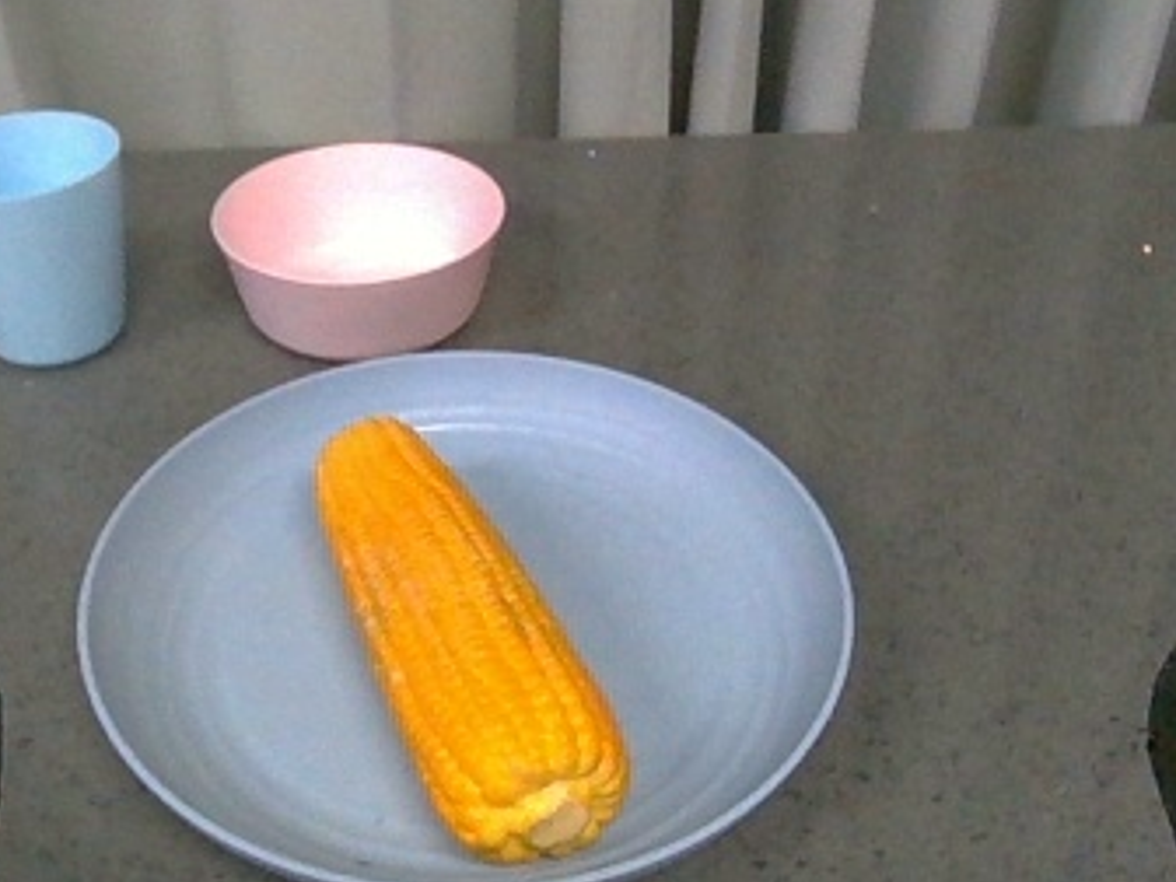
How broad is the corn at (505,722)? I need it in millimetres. 49 millimetres.
